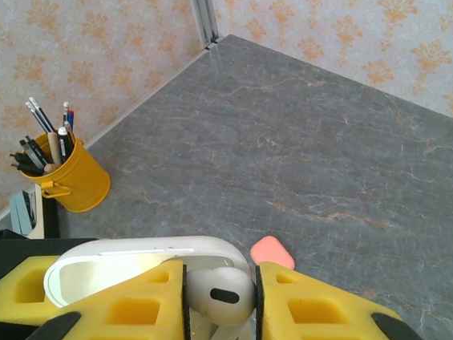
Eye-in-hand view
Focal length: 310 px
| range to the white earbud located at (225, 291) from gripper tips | 7 mm |
